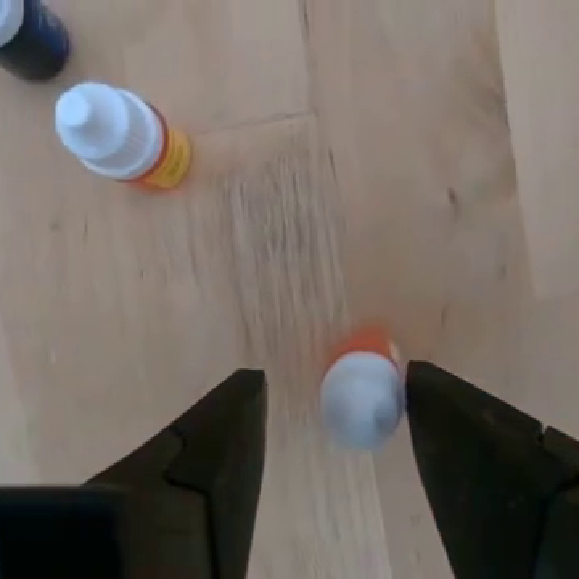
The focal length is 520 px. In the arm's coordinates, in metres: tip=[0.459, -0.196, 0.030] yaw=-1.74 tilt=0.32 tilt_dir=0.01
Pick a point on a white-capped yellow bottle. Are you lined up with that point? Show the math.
White-capped yellow bottle: at (119, 135)
Going straight down, the gripper lands at: (337, 381)
Offset right in the image ≈ -0.040 m
Offset up in the image ≈ 0.047 m
Image right, in the arm's axes = (cos(yaw), sin(yaw)) = (cos(-1.74), sin(-1.74)) = (-0.168, -0.986)
Image up, in the arm's axes = (-sin(yaw), cos(yaw)) = (0.986, -0.168)
Move = offset right · image right + offset up · image up = -0.040 · (-0.168, -0.986) + 0.047 · (0.986, -0.168) = (0.053, 0.032) m
Target = tip + move = (0.459, -0.196) + (0.053, 0.032) = (0.512, -0.164) m
Length of the move = √(0.053² + 0.032²) = 0.062 m
Lined up (within 0.02 m)? 0.062 ≥ 0.02, so no
